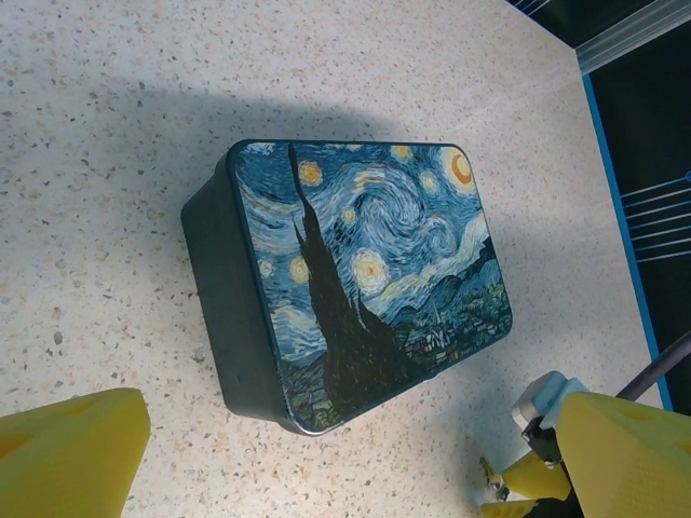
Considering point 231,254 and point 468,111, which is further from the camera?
point 468,111

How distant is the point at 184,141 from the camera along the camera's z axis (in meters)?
0.242

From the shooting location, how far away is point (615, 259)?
605 millimetres

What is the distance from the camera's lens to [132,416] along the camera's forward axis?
8.8cm

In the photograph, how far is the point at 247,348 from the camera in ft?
0.605

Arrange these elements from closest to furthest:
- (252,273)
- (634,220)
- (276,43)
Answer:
(252,273) < (276,43) < (634,220)

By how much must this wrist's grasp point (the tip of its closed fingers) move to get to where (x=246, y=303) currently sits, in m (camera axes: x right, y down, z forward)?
(-0.043, -0.015, 0.085)

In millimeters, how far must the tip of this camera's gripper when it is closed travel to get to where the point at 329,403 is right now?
88

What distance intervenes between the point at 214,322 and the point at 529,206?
392 mm

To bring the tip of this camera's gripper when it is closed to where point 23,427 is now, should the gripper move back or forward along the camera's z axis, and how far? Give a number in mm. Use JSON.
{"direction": "back", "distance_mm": 22}

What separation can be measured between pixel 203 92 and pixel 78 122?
75 mm

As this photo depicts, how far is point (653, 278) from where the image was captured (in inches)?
26.08

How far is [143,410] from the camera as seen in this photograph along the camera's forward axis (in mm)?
93

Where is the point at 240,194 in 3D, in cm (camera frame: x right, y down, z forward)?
(-4.3, -2.6, 17.3)

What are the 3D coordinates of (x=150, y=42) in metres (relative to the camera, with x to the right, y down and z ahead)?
(-0.114, -0.126, 0.243)

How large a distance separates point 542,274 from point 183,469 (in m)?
0.401

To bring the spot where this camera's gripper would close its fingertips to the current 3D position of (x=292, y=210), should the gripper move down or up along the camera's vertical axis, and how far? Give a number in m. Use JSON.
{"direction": "up", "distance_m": 0.055}

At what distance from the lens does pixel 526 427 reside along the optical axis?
25.6cm

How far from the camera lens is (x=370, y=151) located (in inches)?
8.84

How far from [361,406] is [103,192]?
0.538 feet

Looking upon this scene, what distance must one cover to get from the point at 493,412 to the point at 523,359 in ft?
0.235

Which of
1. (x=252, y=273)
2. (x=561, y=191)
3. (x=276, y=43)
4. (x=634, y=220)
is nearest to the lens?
(x=252, y=273)

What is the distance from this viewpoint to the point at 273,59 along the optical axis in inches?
11.65

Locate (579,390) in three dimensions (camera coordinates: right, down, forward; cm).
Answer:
(14.7, 8.3, 26.2)

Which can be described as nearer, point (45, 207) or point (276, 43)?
point (45, 207)

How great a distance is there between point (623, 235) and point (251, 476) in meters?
0.680
